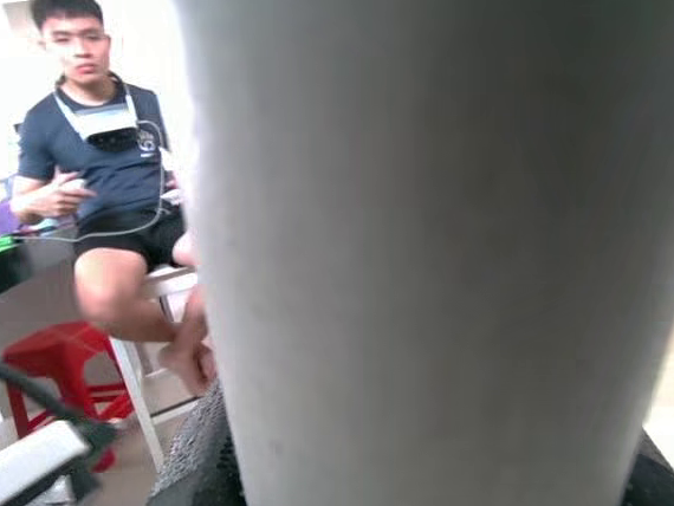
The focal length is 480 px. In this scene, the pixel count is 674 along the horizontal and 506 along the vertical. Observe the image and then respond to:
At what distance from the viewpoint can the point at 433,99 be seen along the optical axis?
0.136ft

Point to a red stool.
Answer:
(53, 358)

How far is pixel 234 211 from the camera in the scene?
52 millimetres

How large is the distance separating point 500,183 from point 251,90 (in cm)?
2.5

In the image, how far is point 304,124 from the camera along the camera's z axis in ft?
0.15

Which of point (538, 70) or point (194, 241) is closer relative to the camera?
point (538, 70)

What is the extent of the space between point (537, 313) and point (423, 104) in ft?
0.08

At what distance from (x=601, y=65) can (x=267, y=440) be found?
0.06 meters

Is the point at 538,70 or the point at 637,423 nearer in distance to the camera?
the point at 538,70

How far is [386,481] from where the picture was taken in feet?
0.19

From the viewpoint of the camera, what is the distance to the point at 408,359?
5.1 cm

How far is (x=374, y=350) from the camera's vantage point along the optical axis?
5.1 centimetres

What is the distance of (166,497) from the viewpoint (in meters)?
0.06

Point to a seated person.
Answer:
(101,182)

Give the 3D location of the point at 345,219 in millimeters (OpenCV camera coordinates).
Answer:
(1, -3, 47)

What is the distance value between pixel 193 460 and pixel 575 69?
0.06 meters

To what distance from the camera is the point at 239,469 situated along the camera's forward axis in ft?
0.22

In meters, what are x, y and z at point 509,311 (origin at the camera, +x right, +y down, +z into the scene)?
(0.017, 0.006, 0.048)
